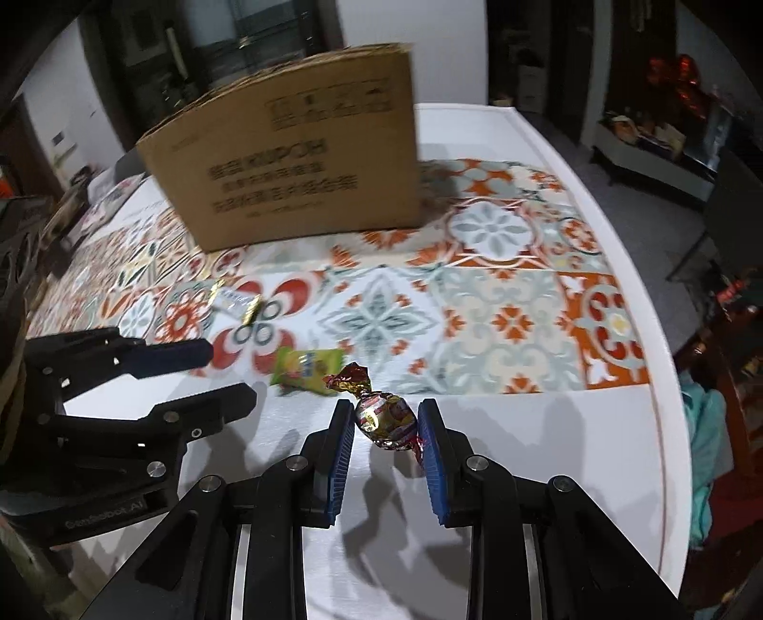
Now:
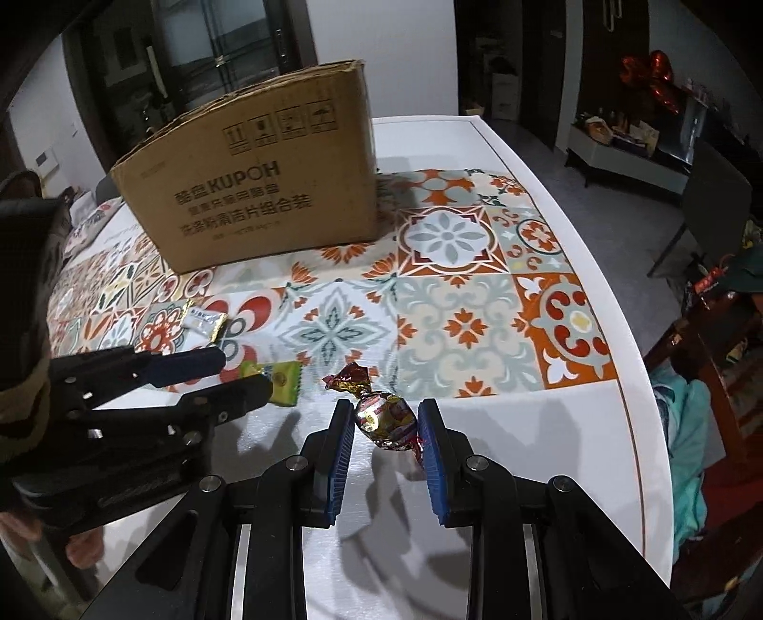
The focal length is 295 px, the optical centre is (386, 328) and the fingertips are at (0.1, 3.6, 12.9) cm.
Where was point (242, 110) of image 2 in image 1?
[288, 85]
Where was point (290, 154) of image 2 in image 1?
[340, 132]
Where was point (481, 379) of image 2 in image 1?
[527, 376]
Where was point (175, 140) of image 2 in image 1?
[210, 112]
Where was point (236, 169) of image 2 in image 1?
[279, 145]
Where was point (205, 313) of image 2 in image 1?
[237, 294]
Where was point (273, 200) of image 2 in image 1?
[316, 179]
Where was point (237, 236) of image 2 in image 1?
[273, 216]
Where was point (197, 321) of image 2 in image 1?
[228, 302]
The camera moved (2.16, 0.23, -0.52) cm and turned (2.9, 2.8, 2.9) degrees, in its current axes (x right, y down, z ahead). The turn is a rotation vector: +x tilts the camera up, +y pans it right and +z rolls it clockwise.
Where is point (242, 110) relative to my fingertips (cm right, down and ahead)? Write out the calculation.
Match in image 1: (288, 85)
Lens distortion: too large to triangulate
Depth by eye ≈ 13.9 cm
Right of the camera ≈ -9.6 cm
Down from the camera ≈ -14.6 cm
Offset = (right, down, depth) - fingertips = (-9.6, -14.6, 13.9) - (0.1, 3.6, 12.9) = (-9.7, -18.2, 1.0) cm
Between the fingers? no
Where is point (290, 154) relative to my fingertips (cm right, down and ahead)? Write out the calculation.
Match in image 1: (340, 132)
Lens distortion: too large to triangulate
Depth by eye ≈ 17.5 cm
Right of the camera ≈ -6.8 cm
Down from the camera ≈ -12.4 cm
Offset = (right, down, depth) - fingertips = (-6.8, -12.4, 17.5) - (0.1, 3.6, 12.9) = (-6.9, -16.0, 4.6) cm
Between the fingers? no
